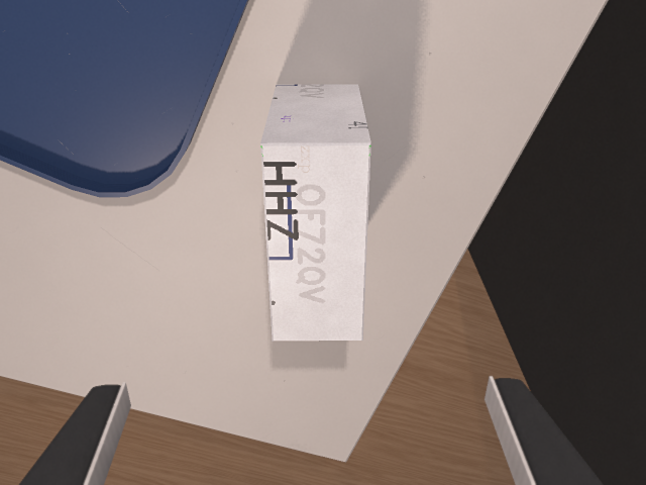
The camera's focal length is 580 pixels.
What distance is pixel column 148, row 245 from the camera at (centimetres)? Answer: Roughly 34.1 centimetres.
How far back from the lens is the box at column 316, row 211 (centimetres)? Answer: That's 23.2 centimetres.
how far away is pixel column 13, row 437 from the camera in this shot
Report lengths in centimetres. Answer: Roughly 145.0 centimetres.
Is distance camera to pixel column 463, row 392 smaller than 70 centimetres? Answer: no
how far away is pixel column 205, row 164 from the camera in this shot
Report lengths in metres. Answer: Its depth is about 0.316 metres.
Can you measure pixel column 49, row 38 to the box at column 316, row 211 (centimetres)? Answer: My estimate is 16.3 centimetres.
